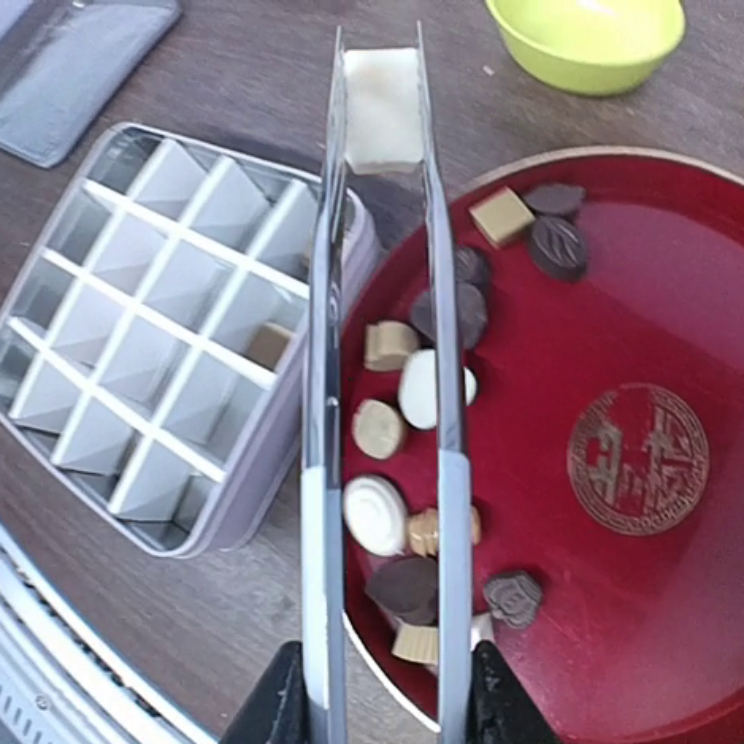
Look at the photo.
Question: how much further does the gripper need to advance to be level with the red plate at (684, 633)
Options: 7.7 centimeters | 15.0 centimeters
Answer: 7.7 centimeters

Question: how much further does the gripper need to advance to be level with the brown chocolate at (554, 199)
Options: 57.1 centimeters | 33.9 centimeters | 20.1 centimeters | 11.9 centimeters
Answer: 20.1 centimeters

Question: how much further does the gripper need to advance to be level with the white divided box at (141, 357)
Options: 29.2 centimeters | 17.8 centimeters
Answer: 17.8 centimeters

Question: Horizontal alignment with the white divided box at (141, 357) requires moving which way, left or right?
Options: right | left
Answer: left

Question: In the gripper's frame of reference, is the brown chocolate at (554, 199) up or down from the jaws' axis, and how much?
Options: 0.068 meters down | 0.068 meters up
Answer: 0.068 meters up

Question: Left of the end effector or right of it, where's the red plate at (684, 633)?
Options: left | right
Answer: right

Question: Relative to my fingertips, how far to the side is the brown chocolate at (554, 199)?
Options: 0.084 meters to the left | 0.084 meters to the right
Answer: 0.084 meters to the right

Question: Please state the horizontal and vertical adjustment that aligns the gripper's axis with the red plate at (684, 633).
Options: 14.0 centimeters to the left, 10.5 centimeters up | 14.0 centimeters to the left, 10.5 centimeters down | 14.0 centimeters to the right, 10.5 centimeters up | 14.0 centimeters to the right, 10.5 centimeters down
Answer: 14.0 centimeters to the right, 10.5 centimeters down

